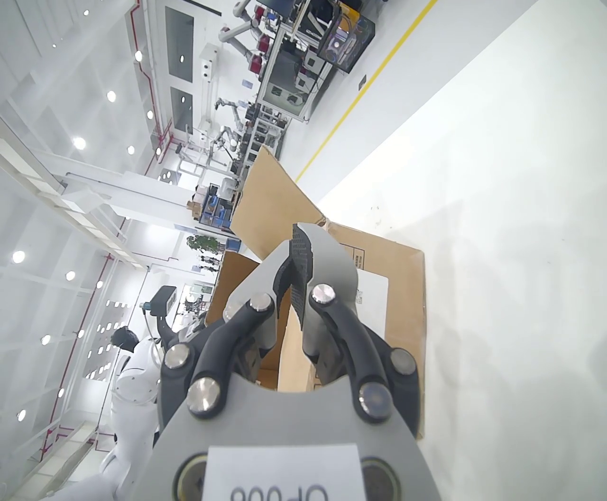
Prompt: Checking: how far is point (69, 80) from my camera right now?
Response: 368.0 centimeters

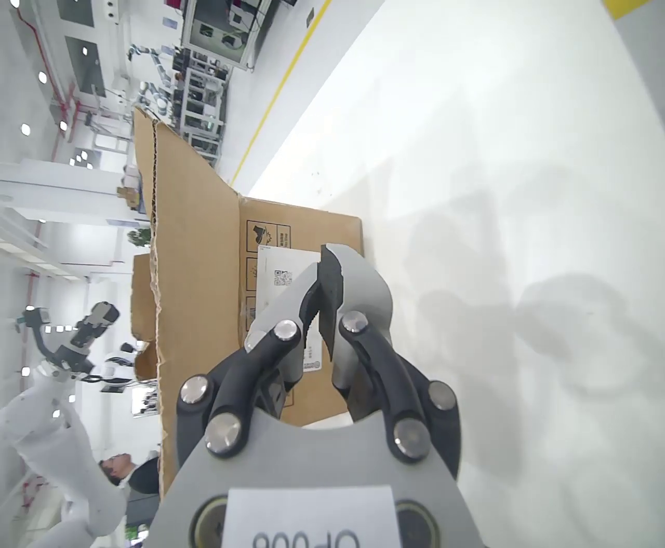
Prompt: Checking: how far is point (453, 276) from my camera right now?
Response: 21.3 centimeters

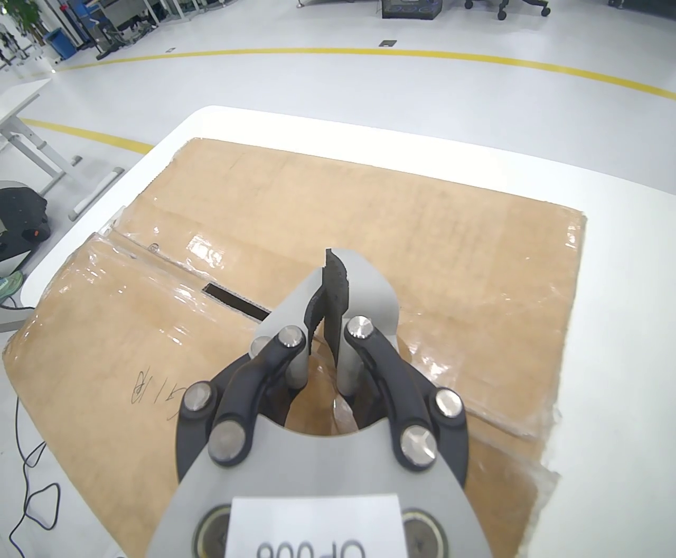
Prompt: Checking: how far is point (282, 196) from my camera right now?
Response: 17.7 centimeters

